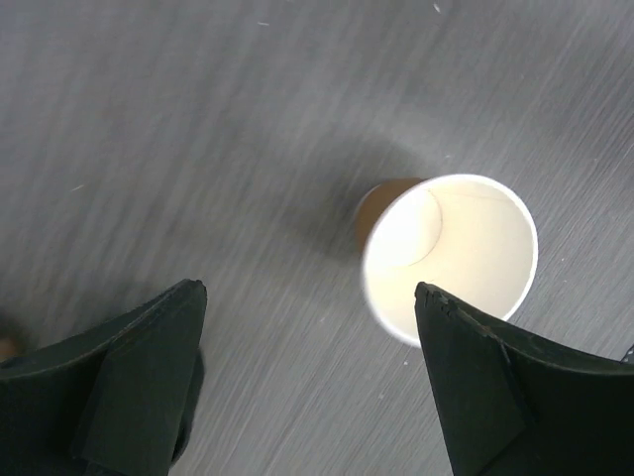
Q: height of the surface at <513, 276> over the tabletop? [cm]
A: 8.5 cm.
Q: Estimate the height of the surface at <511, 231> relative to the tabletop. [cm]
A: 8.2 cm.
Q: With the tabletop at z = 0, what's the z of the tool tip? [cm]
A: 12.1 cm.
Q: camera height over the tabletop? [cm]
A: 25.9 cm.
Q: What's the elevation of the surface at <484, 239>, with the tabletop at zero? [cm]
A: 6.0 cm.
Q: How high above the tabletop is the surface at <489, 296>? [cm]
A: 7.6 cm.
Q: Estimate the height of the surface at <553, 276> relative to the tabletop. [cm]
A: 0.0 cm.
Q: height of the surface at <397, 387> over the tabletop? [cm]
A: 0.0 cm.
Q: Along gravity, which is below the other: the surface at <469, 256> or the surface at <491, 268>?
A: The surface at <469, 256>.
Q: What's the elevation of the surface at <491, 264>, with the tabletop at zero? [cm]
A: 6.9 cm.
